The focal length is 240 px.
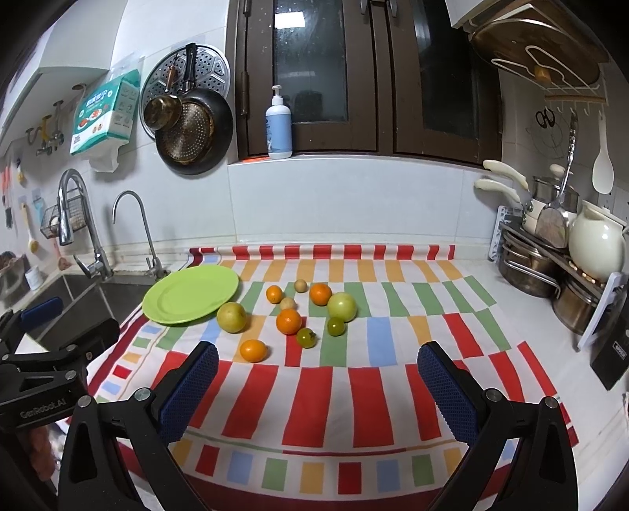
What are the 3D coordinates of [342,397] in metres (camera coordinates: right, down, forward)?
(0.029, 0.154, 0.267)

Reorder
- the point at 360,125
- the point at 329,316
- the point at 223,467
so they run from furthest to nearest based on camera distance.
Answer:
1. the point at 360,125
2. the point at 329,316
3. the point at 223,467

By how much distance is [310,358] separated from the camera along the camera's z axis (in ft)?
1.067

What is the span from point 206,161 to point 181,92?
208 millimetres

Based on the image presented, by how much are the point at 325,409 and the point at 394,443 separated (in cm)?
9.0

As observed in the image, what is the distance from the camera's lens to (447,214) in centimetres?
55.9

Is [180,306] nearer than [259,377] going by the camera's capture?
No

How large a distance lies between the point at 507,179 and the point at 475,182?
0.138 m

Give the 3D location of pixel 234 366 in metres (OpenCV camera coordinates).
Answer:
(-0.119, 0.136, 0.310)

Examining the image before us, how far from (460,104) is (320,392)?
757 mm

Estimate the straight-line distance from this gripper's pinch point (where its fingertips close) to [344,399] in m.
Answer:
0.182

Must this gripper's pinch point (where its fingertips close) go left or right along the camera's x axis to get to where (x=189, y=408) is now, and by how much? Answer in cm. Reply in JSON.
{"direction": "left", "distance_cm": 5.1}

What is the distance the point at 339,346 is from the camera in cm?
34.7

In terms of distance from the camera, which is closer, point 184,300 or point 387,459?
point 387,459

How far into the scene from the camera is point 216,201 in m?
0.571

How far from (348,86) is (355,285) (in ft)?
1.629

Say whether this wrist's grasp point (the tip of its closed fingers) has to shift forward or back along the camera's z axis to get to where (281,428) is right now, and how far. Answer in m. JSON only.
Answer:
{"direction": "forward", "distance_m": 0.099}

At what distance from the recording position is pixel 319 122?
0.539 metres

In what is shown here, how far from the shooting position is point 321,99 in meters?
0.512

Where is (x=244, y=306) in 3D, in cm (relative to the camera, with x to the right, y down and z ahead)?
(-13.7, 6.8, 43.7)

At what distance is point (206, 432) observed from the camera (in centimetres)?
21.3

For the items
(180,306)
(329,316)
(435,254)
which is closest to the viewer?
(329,316)

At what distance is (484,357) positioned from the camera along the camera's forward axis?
0.959 ft

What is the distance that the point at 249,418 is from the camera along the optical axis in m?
0.238

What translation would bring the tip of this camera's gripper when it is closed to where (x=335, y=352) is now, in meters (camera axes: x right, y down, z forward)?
(0.024, 0.081, 0.207)

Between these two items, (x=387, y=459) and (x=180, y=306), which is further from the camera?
(x=180, y=306)

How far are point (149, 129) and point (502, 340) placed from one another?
36.88 inches
